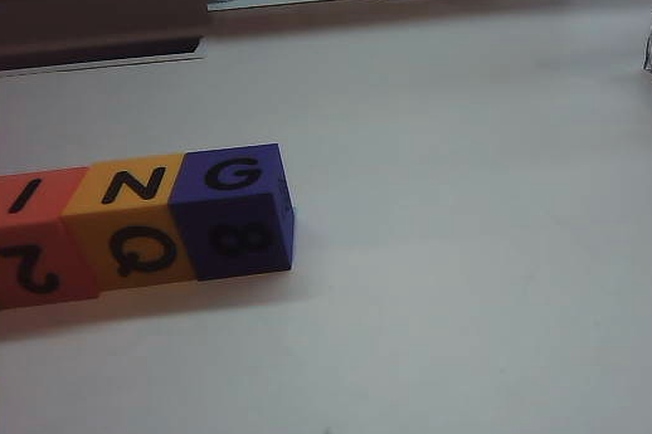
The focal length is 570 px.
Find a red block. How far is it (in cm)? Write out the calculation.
Location: (34, 262)
Edges: (31, 174), (44, 304)
Size in pixels = √((44 - 31)² + (304 - 174)²) = 131 px
True size ≈ 7.2 cm
Depth = focal length · true size / size in pixels = 570 · 7.2 / 131 = 31.3 cm
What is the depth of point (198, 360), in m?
0.276
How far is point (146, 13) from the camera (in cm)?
63.8
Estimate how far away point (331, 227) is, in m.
0.353
